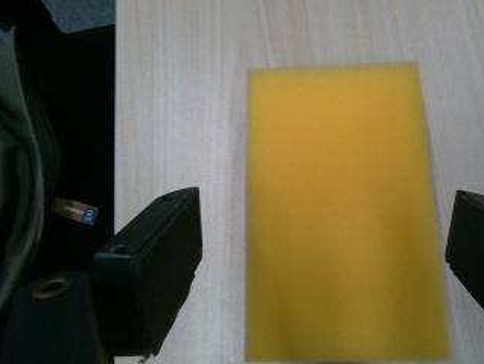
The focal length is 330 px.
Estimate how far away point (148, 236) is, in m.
0.060
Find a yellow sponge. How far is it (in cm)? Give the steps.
Location: (344, 303)
Endpoints: (248, 213), (433, 210)
Apparent span = √((433 - 248)² + (213 - 210)²) = 185 px
Physical span ≈ 6.6 cm
Distance = focal length × physical span / apparent span = 330 × 6.6 / 185 = 11.8 cm
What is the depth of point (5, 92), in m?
0.259
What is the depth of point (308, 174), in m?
0.122
